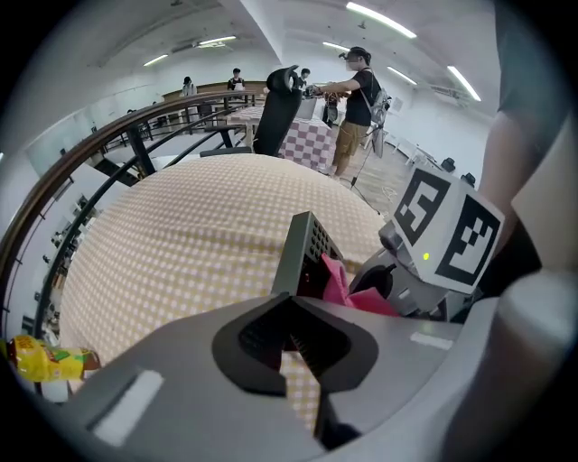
The estimated depth of the surface at (x=169, y=237) from the camera is 23 centimetres.
Going straight from the surface at (x=228, y=186) to the surface at (x=258, y=186) covers 8 centimetres.
The photo places the surface at (x=283, y=123) at a depth of 55 centimetres.
The surface at (x=283, y=123) lies at a distance from the surface at (x=309, y=231) of about 65 centimetres.
From the camera's viewpoint, the farther of the surface at (x=228, y=186) and the surface at (x=235, y=242) is the surface at (x=228, y=186).
The surface at (x=167, y=282) lies at roughly 18 centimetres from the camera.
In camera coordinates, the surface at (x=258, y=186) has a depth of 34 centimetres.
The distance from the surface at (x=235, y=242) to the surface at (x=167, y=282) is 15 centimetres.
